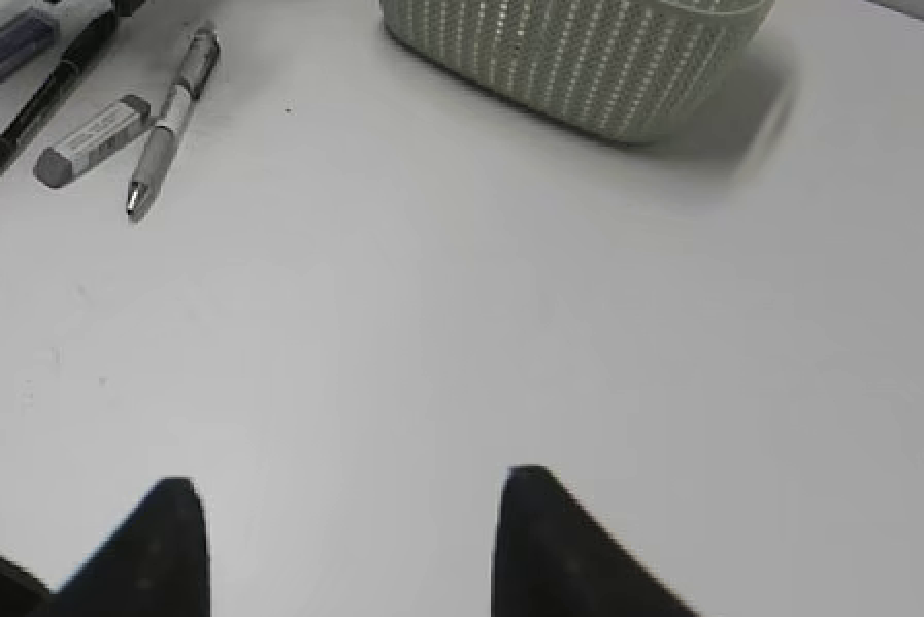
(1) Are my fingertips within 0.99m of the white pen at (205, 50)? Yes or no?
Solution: Yes
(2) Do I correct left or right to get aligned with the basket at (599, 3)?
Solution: Right
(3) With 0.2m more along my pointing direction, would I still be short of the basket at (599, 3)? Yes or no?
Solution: Yes
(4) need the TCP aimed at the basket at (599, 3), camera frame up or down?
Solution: Up
